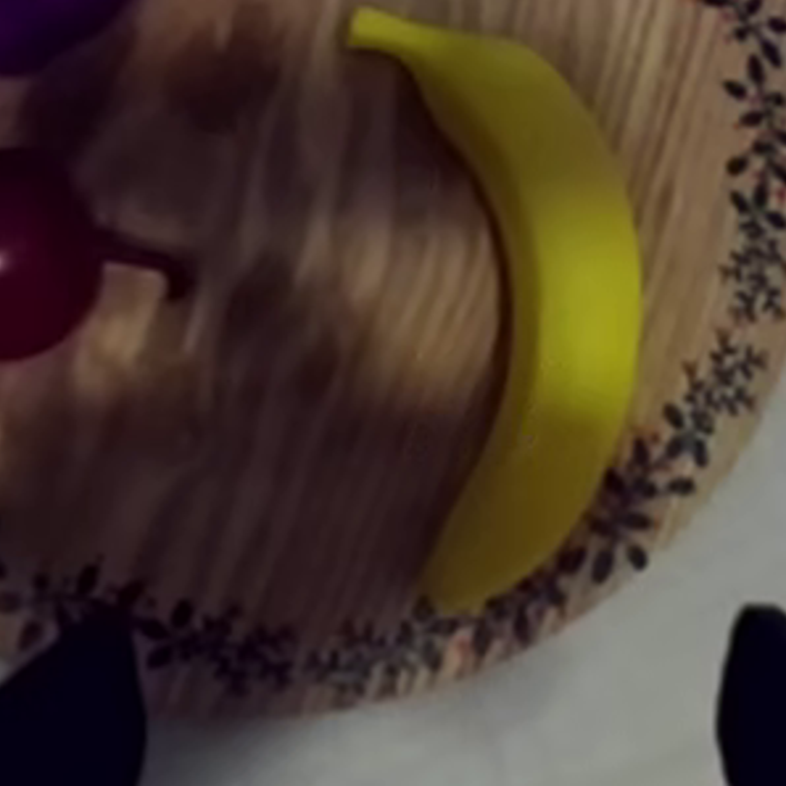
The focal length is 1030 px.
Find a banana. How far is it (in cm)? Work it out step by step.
Pixel: (507, 109)
Edge pixels: (480, 39), (547, 556)
Apparent span = sqrt((547 - 480)^2 + (556 - 39)^2) = 521 px
Physical span: about 12.5 cm
Depth = focal length * physical span / apparent span = 1030 * 12.5 / 521 = 24.7 cm
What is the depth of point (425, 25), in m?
0.249
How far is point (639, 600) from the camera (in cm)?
28.3
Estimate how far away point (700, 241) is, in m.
0.267
